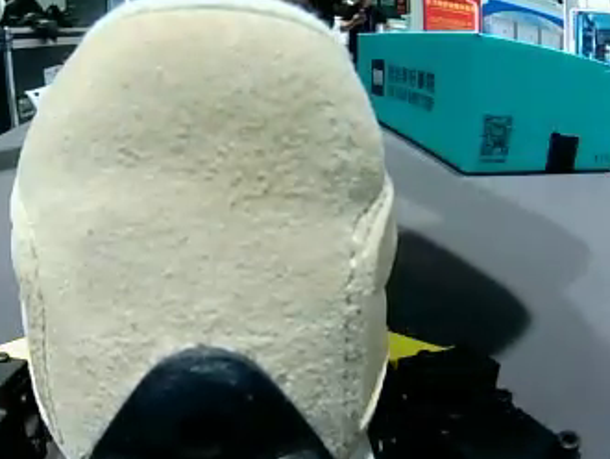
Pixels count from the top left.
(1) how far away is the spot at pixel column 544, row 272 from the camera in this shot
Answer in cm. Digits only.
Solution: 21.3
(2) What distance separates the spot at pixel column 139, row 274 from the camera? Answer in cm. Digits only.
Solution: 5.0
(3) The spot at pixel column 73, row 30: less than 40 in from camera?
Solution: No
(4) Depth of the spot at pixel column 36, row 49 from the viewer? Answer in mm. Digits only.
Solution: 1587
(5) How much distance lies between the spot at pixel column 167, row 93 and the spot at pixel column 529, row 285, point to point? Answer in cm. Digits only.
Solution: 22.2
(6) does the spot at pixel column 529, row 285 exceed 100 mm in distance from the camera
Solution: Yes
